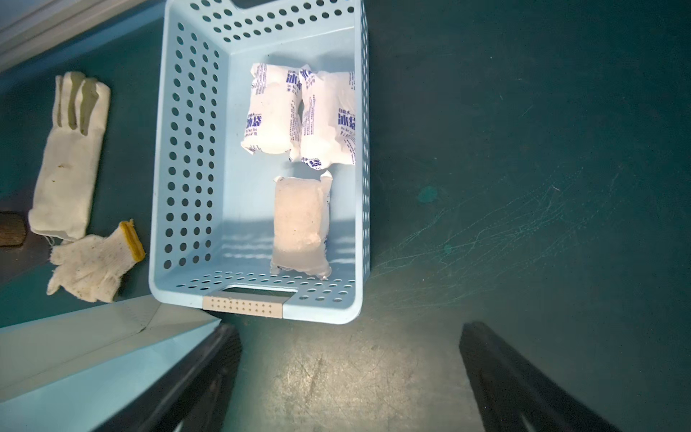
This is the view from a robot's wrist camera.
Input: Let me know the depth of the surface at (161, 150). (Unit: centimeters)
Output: 24.3 cm
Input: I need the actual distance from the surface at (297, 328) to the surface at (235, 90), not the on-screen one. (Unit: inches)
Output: 11.4 in
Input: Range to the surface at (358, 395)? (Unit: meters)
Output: 0.252 m
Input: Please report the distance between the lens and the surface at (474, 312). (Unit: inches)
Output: 9.0 in
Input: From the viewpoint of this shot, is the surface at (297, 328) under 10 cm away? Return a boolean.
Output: false
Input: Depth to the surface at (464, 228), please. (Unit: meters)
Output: 0.237 m
